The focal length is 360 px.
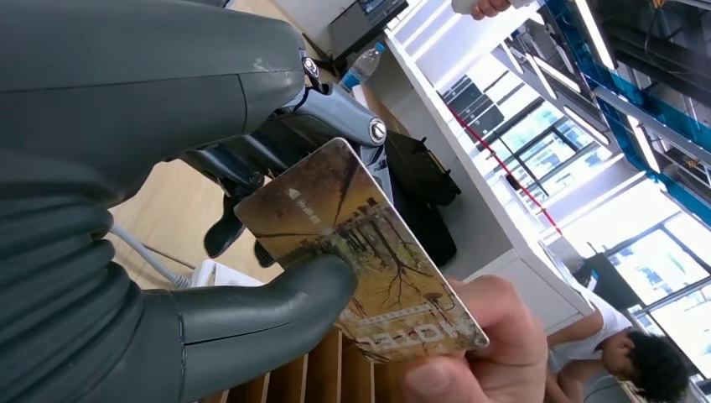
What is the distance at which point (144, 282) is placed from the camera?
320 mm

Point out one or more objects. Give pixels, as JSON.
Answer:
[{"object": "ID card", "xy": [360, 253]}]
